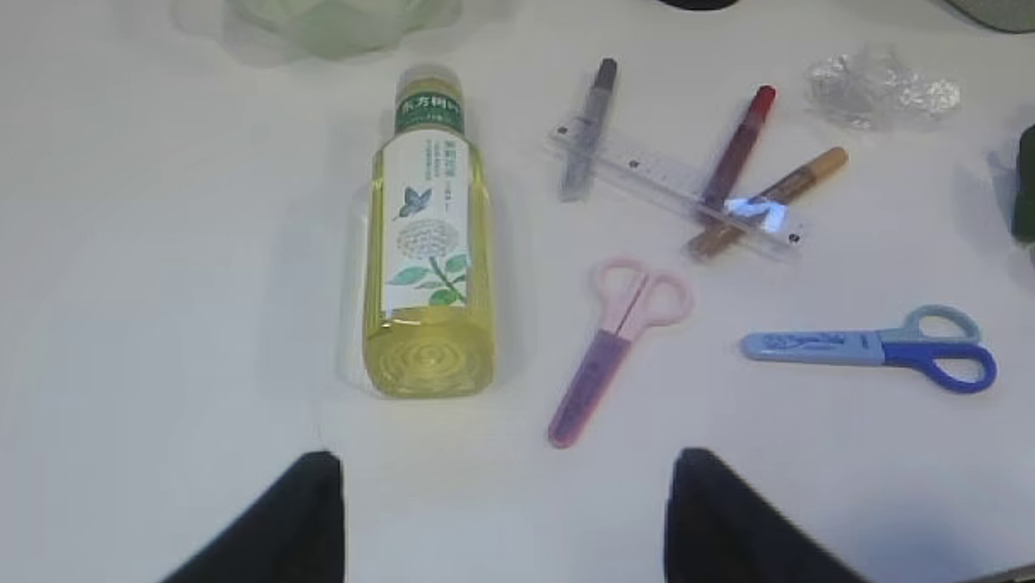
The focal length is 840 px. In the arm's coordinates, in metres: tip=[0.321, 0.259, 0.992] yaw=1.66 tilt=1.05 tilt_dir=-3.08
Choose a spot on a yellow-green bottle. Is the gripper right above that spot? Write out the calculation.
Yellow-green bottle: at (429, 257)
Going straight down, the gripper lands: below the image
Gap right in the image ≈ -0.023 m
Gap up in the image ≈ 0.204 m
Image right, in the arm's axes = (cos(yaw), sin(yaw)) = (cos(1.66), sin(1.66)) = (-0.089, 0.996)
Image up, in the arm's axes = (-sin(yaw), cos(yaw)) = (-0.996, -0.089)
Move = gap right × image right + gap up × image up = -0.023 × (-0.089, 0.996) + 0.204 × (-0.996, -0.089) = (-0.201, -0.041) m
Target = tip + move = (0.321, 0.259) + (-0.201, -0.041) = (0.120, 0.218) m
Distance to move = √((-0.201)² + (-0.041)²) = 0.205 m
Lined up (within 0.02 m)? 0.205 ≥ 0.02, so no
